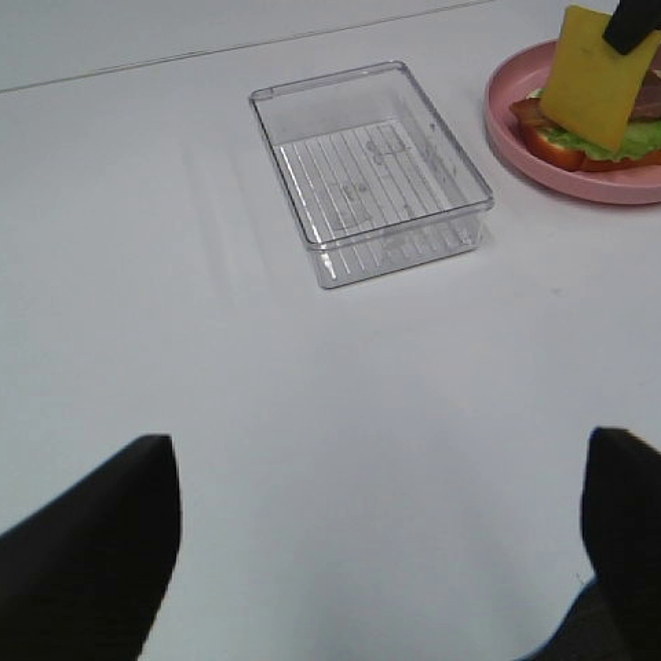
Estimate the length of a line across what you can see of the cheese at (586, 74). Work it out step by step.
True span ≈ 6.8 cm
Endpoints: (553, 63), (636, 91)
Span in pixels = √((636 − 553)² + (91 − 63)²) = 88 px
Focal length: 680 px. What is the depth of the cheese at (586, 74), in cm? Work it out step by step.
Distance from the camera = focal length × true span ÷ span in pixels = 680 × 6.8 ÷ 88 = 52.5 cm
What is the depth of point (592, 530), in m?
0.117
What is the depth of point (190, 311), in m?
0.461
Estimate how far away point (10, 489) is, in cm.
38.0
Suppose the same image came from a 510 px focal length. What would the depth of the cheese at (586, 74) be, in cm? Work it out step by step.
Distance from the camera = focal length × true span ÷ span in pixels = 510 × 6.8 ÷ 88 = 39.4 cm
